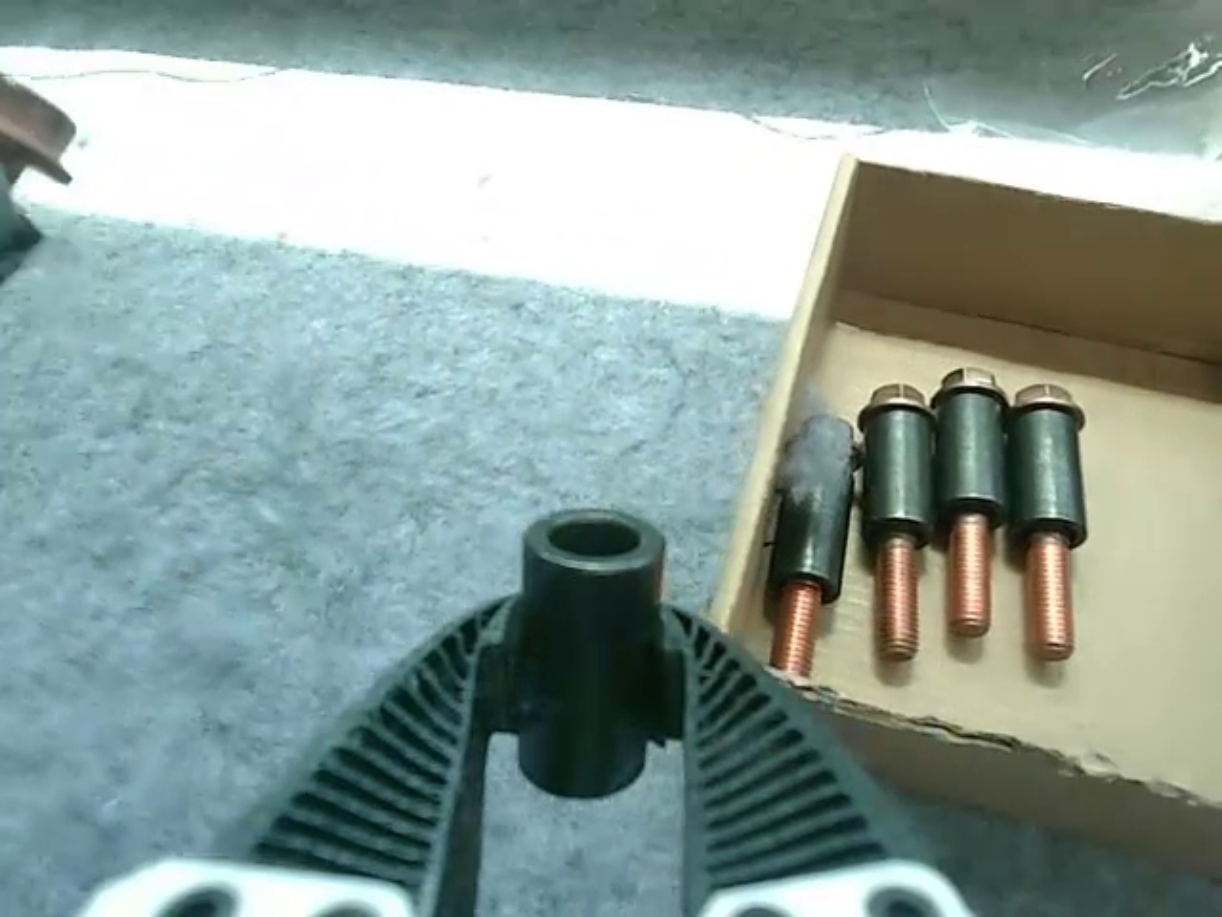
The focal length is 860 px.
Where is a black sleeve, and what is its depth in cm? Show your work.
Location: (592, 658)
Edge pixels: (590, 511), (590, 797)
Span in pixels = 797 - 511 = 286 px
True span ~ 3.9 cm
Depth = focal length * true span / span in pixels = 860 * 3.9 / 286 = 11.7 cm
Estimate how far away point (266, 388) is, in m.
0.262
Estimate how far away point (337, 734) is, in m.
0.092
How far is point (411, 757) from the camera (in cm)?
9.1
